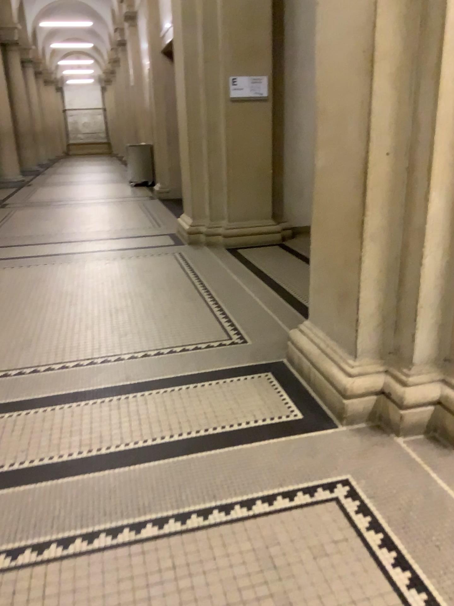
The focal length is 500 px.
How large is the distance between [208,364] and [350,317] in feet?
3.16

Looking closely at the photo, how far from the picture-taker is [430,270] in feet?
6.58

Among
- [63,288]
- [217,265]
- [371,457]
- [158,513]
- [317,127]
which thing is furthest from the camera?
[217,265]

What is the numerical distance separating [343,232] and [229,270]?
2546 millimetres

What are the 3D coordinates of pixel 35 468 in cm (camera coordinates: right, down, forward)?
(-78, 71, 205)

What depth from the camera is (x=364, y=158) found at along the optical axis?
2062 mm

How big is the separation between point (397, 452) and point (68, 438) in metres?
1.44

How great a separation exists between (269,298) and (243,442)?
1.91m

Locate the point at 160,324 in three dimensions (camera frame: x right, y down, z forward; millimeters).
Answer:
(-466, 200, 3570)

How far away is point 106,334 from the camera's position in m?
3.44

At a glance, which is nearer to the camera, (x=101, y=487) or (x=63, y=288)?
(x=101, y=487)

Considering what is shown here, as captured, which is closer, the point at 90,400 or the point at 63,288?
the point at 90,400

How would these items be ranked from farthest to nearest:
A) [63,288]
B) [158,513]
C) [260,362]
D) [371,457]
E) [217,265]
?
[217,265], [63,288], [260,362], [371,457], [158,513]

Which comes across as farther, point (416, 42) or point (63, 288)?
point (63, 288)

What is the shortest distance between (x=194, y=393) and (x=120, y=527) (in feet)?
3.20

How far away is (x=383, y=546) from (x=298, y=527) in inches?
11.0

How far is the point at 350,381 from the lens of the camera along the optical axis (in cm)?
224

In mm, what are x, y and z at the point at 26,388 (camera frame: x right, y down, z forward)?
(-1096, 503, 2736)

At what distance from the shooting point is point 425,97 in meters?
1.87

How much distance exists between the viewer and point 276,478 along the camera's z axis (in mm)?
1965

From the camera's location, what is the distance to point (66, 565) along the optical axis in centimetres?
159

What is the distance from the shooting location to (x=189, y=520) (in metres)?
1.76

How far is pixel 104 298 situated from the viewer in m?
4.14
